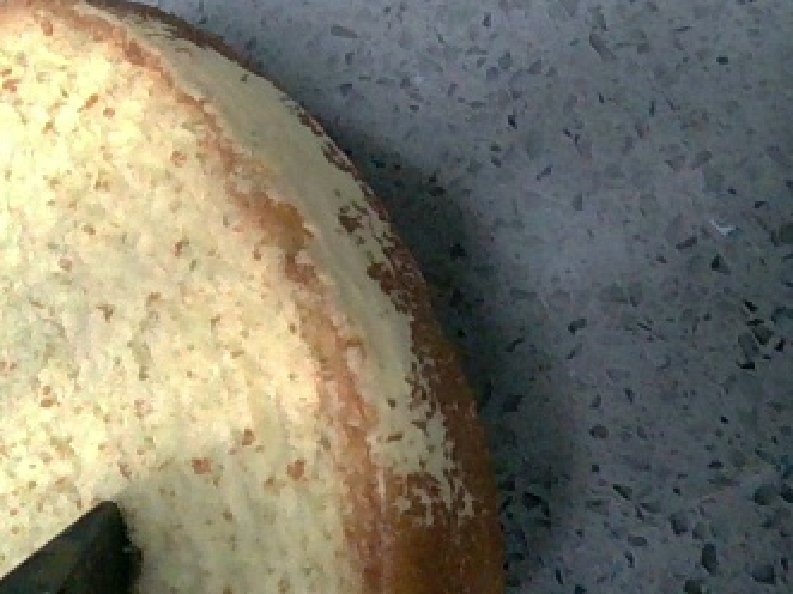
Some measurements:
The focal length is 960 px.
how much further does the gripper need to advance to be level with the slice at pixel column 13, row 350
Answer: 17mm
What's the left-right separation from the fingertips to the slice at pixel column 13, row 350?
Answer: 55mm left
